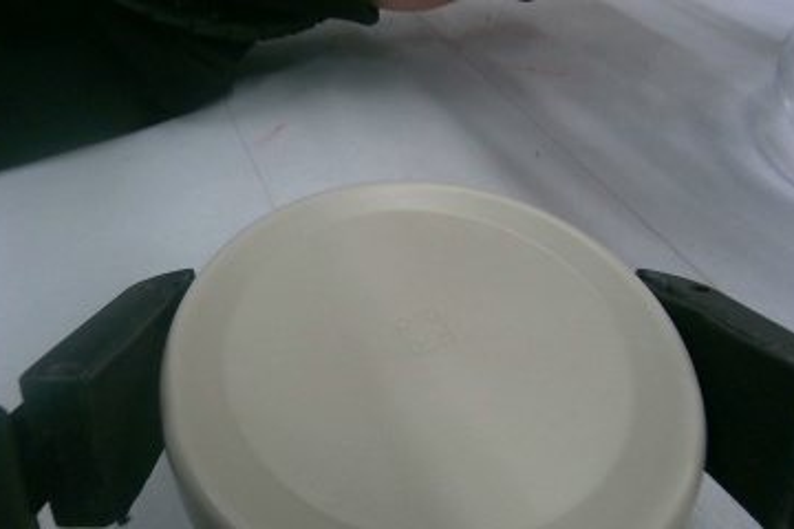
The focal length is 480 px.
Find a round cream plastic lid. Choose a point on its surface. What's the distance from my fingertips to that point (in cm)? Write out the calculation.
Where the fingertips would meet: pixel (405, 292), depth ≈ 11.2 cm
Round cream plastic lid: pixel (428, 371), depth ≈ 7.0 cm
Forward = object depth - fingertip depth = 7.0 - 11.2 = -4.2 cm
Right of the fingertips ≈ 0.0 cm
Down from the fingertips ≈ 0.9 cm
Distance = √(forward² + right² + down²) = √((-4.2)² + 0.0² + 0.9²) = 4.3 cm
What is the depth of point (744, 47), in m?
0.18
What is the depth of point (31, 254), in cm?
14.8
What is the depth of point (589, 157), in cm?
15.1
